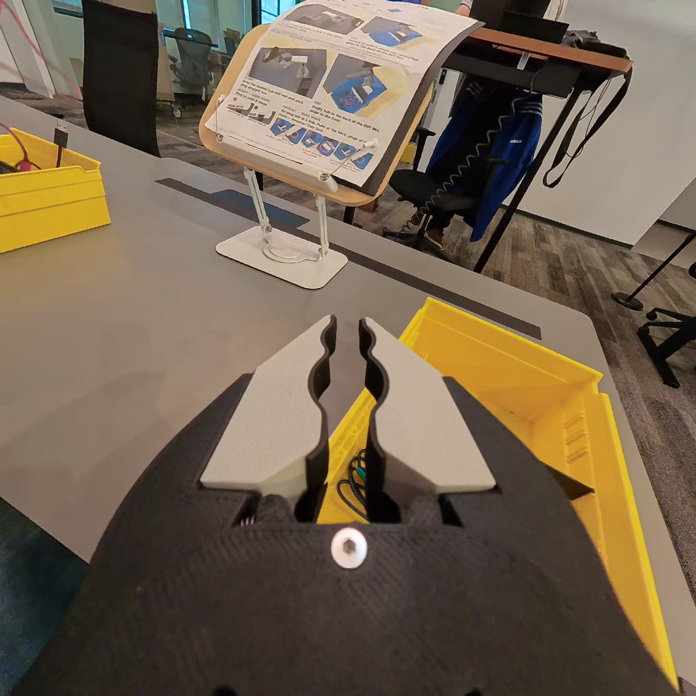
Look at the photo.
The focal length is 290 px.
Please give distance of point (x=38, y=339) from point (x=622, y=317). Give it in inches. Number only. 126.8
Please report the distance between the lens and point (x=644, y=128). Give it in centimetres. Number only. 310.4
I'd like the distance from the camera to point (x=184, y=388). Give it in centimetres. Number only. 33.1
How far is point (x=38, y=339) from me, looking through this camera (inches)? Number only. 13.3
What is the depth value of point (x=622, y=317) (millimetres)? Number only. 2312
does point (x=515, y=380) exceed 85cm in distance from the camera no
